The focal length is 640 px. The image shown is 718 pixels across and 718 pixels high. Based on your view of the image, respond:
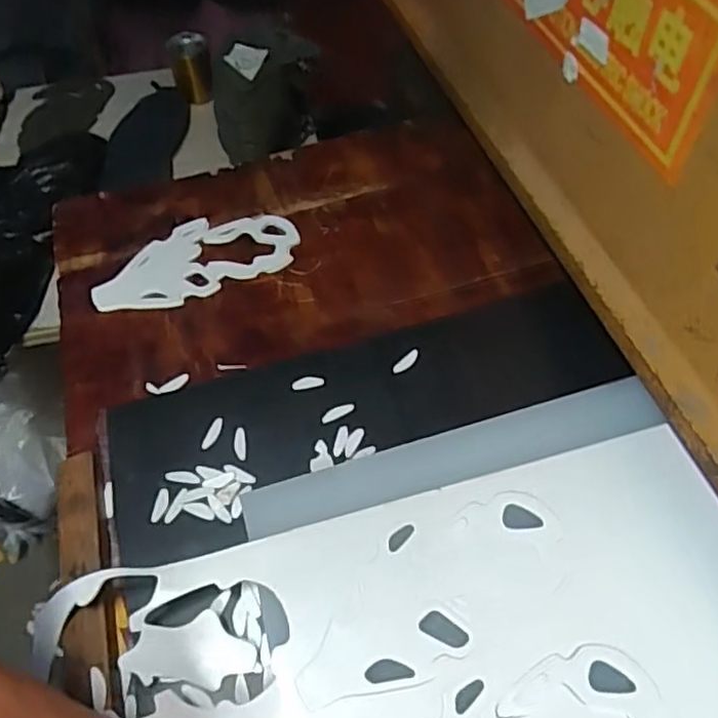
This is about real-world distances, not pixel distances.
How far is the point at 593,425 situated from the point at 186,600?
0.36 m

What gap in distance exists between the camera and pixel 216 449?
59.4cm

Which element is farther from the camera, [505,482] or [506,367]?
[506,367]

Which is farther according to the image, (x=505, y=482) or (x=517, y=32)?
(x=517, y=32)

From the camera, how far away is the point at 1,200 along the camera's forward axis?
919 mm

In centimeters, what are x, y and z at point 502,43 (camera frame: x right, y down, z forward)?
(13.7, -30.1, 60.2)

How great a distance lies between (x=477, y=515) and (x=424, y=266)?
0.29m

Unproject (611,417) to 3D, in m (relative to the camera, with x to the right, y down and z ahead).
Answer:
(0.219, 0.051, 0.548)

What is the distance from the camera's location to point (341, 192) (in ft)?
2.52

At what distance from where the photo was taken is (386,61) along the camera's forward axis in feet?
3.06

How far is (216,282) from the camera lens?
2.343 ft

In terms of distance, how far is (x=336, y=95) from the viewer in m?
1.04

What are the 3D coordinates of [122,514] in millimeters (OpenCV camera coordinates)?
(-207, 136, 569)

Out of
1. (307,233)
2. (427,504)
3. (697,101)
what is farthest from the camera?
(307,233)

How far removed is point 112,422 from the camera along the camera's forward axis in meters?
0.61

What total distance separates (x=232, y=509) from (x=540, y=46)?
19.43 inches

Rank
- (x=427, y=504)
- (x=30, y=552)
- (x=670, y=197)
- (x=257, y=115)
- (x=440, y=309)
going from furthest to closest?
(x=30, y=552)
(x=257, y=115)
(x=440, y=309)
(x=427, y=504)
(x=670, y=197)

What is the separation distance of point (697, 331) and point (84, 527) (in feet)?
1.67

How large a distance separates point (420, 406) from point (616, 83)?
30.8cm

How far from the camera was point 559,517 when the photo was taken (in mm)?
506

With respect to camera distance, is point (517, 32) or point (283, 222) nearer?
point (517, 32)

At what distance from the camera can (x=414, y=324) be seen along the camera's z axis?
2.135 feet

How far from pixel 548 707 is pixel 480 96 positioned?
21.73 inches
